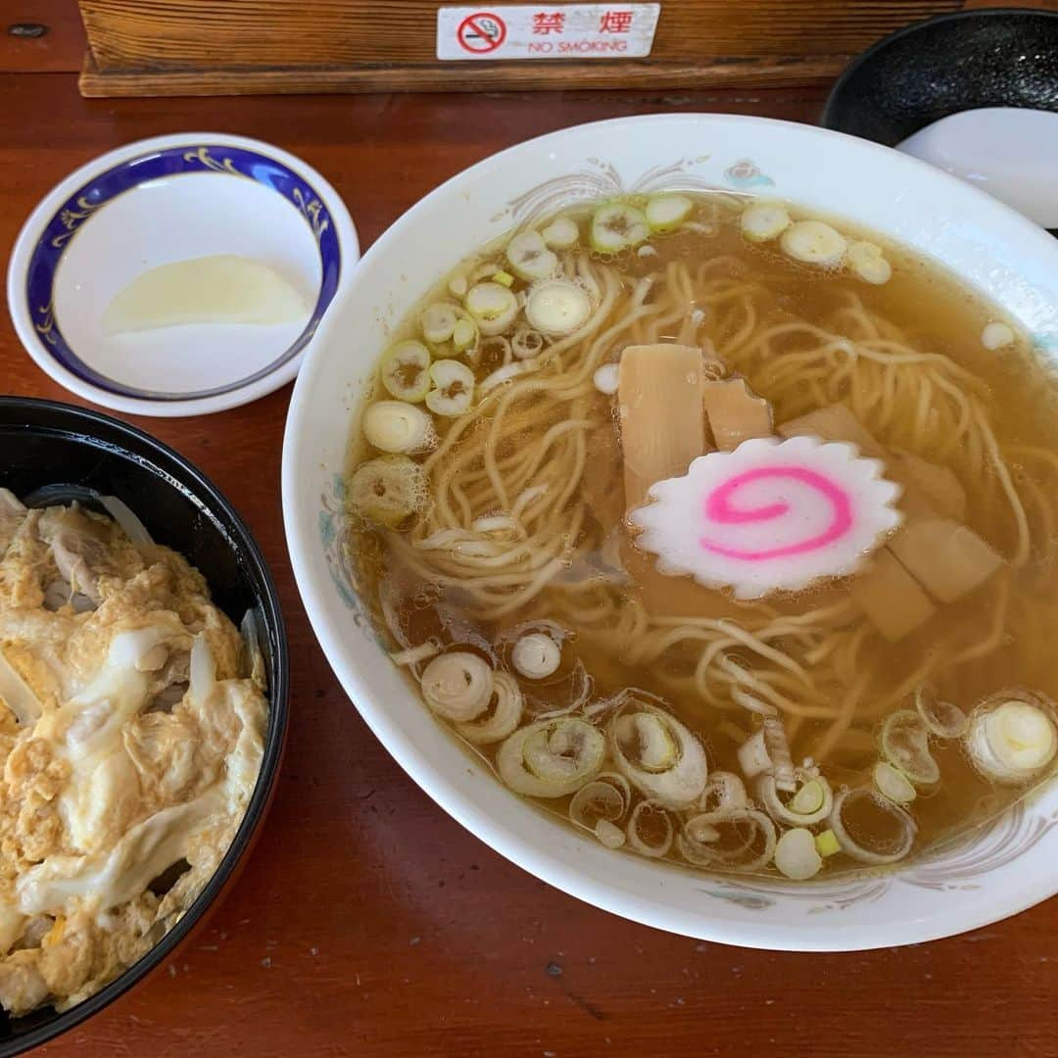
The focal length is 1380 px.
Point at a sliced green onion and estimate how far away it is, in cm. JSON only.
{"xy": [552, 756], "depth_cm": 27.3}
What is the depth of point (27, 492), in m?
0.295
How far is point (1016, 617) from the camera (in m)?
0.294
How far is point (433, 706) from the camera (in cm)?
27.1
